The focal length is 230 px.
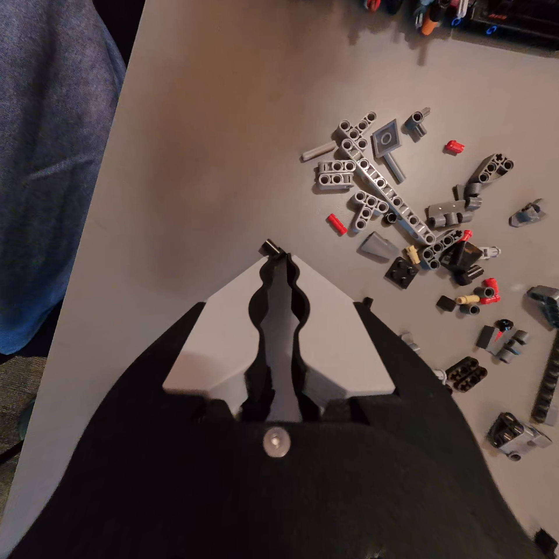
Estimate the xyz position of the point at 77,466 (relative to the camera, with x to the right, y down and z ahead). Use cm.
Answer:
(-4.2, 3.9, 4.9)

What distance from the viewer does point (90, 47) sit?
0.540 ft

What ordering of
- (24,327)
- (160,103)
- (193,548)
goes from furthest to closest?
(24,327) → (160,103) → (193,548)

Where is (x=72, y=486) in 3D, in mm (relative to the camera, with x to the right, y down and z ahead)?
(-41, 41, 46)

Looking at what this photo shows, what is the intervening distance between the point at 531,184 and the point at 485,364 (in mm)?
127

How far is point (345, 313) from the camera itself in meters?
0.089

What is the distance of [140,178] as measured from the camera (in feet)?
0.499

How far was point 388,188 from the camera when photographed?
0.151m

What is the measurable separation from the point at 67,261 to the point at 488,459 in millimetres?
340

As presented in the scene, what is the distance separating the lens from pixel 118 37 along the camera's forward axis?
220 mm

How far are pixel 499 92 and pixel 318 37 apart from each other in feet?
0.416

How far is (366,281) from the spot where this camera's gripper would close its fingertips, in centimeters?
6.1

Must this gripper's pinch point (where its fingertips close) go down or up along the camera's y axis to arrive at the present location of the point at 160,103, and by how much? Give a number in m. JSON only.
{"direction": "up", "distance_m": 0.099}

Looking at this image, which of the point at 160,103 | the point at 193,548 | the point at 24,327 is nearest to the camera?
the point at 193,548

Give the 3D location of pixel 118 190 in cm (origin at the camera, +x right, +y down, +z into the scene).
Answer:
(-10.4, -5.7, 15.2)

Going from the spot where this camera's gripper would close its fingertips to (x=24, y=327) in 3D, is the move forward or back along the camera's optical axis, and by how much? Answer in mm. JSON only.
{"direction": "forward", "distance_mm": 54}

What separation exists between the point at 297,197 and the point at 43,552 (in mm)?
162

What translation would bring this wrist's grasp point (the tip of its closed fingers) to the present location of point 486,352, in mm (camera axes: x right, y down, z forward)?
(142, 65, 9)

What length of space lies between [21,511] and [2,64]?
0.867 feet

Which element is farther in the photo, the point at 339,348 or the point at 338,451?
the point at 339,348

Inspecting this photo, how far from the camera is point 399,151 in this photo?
15.7 centimetres

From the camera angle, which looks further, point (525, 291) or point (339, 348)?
point (525, 291)

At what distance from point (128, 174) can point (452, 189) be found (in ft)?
0.705

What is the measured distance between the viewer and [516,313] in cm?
16.2

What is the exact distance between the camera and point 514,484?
0.163 m

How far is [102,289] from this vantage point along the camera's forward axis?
0.500 ft

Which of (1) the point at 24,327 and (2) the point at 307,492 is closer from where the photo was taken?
(2) the point at 307,492
